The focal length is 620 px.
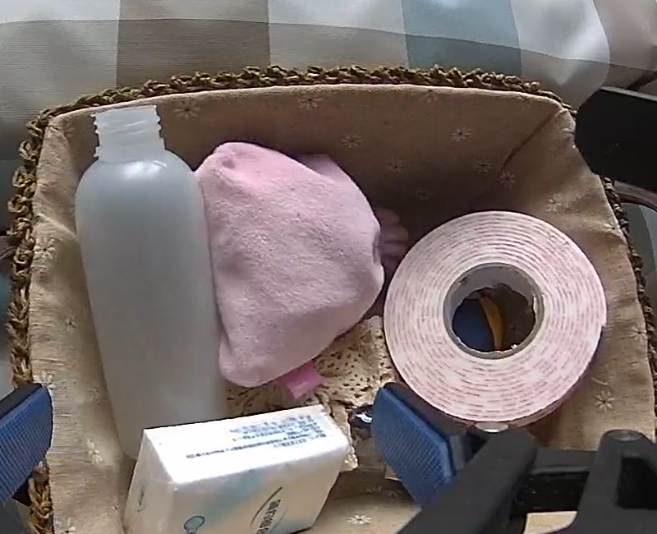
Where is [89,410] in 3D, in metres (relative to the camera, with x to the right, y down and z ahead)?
(-0.076, 0.047, 0.185)

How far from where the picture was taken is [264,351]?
21.2cm

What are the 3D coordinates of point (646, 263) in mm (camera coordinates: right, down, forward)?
(144, -1, 250)

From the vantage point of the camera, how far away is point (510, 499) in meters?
0.081

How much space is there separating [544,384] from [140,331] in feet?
0.502

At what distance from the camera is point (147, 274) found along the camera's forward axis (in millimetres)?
194

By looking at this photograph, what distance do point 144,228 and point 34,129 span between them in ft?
0.172

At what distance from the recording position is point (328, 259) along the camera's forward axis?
0.219 m

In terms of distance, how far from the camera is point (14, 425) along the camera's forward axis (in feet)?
0.341

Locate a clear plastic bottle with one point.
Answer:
(148,281)

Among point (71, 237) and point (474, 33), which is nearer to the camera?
point (71, 237)

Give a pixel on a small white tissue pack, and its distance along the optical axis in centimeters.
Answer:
(237,492), 18.9 centimeters

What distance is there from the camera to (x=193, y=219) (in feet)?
0.661

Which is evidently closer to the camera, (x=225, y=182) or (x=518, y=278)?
(x=225, y=182)

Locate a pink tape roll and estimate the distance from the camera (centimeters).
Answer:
(495, 320), 26.1 centimeters

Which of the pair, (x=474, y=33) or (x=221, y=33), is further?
(x=474, y=33)

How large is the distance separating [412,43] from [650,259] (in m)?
0.142

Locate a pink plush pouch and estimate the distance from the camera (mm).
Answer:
(292, 256), 211 mm

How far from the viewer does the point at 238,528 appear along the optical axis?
199 mm

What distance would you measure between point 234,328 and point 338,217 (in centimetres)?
5.5

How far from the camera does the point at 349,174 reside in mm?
259
